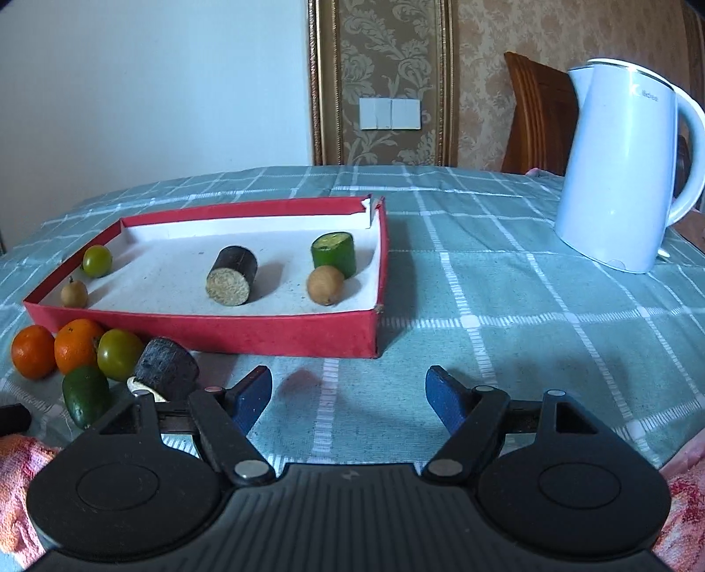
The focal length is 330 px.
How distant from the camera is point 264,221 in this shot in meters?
0.334

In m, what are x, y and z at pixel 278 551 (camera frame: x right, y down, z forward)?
(-0.010, 0.038, 0.036)

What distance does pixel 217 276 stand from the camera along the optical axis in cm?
21.9

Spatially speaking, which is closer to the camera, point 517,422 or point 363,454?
point 517,422

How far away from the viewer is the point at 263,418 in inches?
6.09

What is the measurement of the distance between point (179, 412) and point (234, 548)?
0.057 m

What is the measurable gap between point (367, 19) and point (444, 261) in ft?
2.525

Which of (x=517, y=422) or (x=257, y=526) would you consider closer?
(x=257, y=526)

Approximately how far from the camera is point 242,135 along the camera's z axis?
81.3 cm

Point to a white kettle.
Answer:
(626, 176)

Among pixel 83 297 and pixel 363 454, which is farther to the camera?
pixel 83 297

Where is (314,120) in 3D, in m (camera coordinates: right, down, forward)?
(-0.090, -0.442, 0.756)

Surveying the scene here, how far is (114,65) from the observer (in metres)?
0.590

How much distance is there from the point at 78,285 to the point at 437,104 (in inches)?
36.64

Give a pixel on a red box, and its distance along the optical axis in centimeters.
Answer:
[220,331], 17.5 centimeters

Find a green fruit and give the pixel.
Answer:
(97, 261)

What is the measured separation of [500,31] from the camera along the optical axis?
0.732 m

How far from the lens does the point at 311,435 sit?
14.7cm

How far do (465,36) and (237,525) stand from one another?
3.746 ft

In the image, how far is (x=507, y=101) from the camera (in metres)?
0.873
